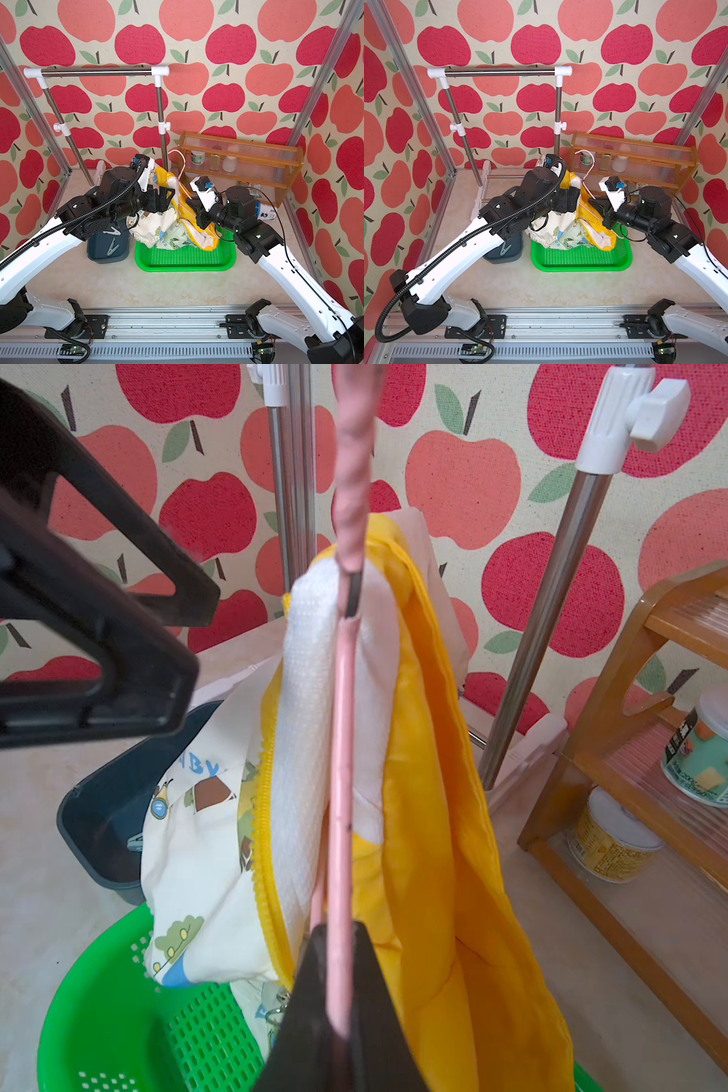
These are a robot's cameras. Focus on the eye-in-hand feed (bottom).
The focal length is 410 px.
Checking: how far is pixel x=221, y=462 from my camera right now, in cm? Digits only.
62.8

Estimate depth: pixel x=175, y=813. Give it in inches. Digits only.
9.7

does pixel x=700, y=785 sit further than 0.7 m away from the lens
No

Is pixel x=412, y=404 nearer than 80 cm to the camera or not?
Yes

